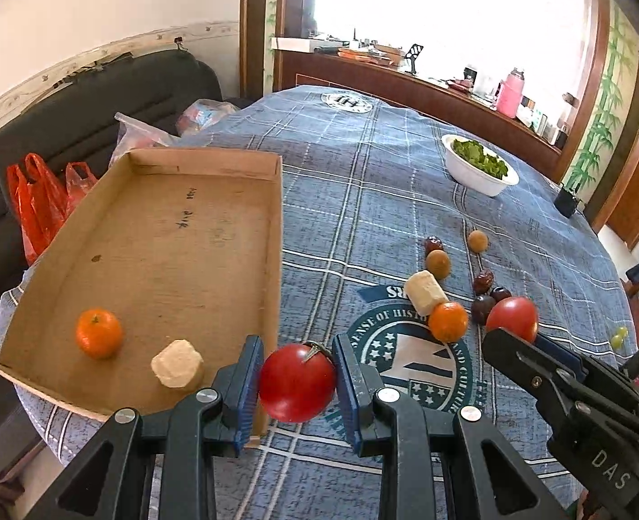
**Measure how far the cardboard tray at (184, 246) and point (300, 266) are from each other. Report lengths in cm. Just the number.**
11

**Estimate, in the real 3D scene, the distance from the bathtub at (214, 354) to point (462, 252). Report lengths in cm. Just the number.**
Can't see any bathtub.

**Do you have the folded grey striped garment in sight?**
No.

